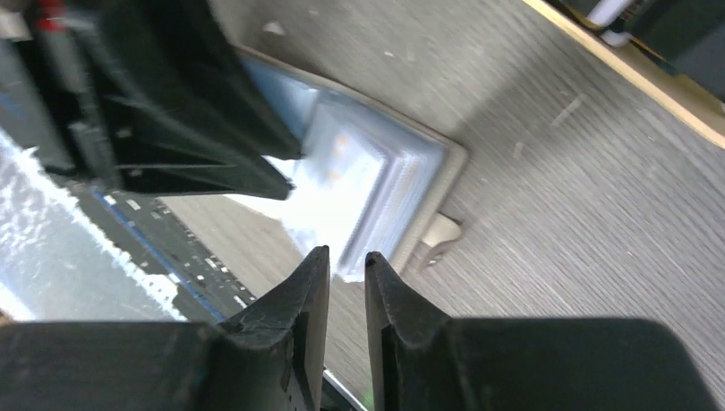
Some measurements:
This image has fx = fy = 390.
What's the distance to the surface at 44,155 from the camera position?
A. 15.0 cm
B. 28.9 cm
A
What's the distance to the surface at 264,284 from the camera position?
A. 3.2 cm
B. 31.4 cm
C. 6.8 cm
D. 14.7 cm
B
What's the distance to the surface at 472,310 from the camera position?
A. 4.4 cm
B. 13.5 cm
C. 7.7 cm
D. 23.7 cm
D
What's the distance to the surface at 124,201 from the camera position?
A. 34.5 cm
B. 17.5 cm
A
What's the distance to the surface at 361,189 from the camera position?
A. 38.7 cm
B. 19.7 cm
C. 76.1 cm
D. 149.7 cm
B
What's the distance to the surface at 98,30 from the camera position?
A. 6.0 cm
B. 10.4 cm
B
